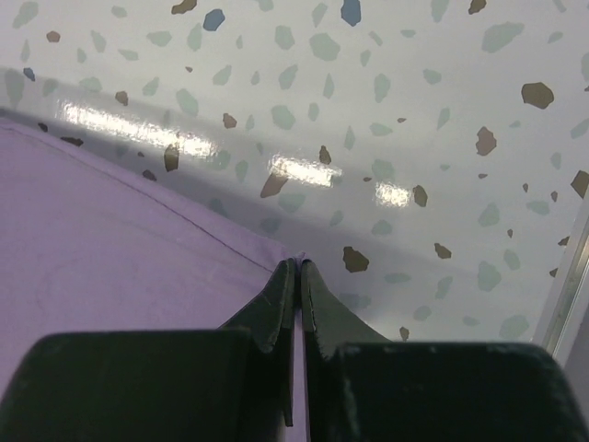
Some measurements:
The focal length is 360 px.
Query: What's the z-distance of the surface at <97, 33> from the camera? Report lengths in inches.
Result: Estimated at 9.7 in.
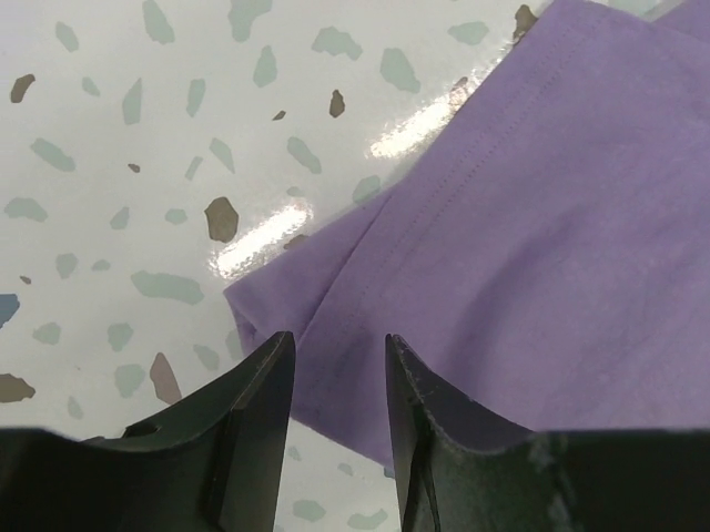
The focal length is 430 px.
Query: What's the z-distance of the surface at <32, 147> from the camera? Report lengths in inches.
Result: Estimated at 7.0 in.
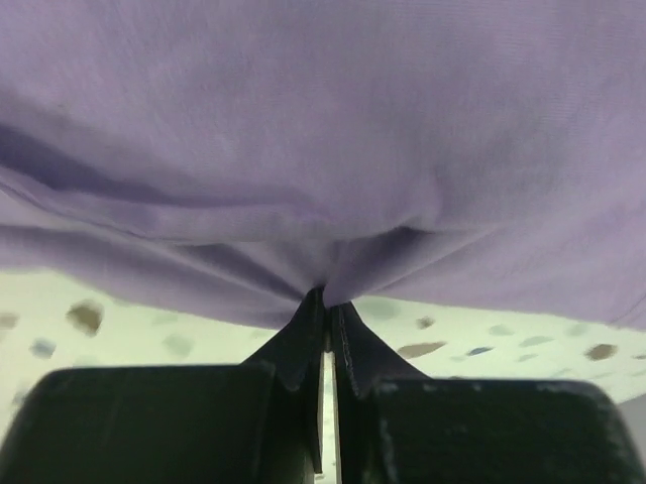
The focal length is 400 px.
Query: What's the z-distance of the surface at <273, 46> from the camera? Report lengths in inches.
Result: Estimated at 3.4 in.
